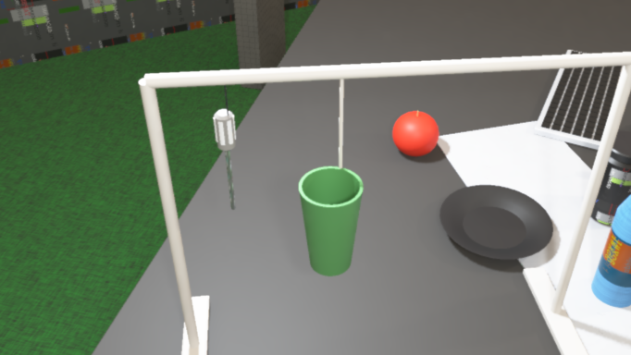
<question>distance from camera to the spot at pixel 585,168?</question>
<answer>1.139 metres.</answer>
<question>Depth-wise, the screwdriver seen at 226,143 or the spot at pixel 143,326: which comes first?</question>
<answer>The screwdriver seen at 226,143.</answer>
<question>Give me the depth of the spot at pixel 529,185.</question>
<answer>1.104 metres.</answer>
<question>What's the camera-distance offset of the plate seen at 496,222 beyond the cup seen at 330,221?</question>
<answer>0.368 metres.</answer>
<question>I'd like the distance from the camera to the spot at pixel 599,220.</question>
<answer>1.021 metres.</answer>
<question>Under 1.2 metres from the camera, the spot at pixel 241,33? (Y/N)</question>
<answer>N.</answer>
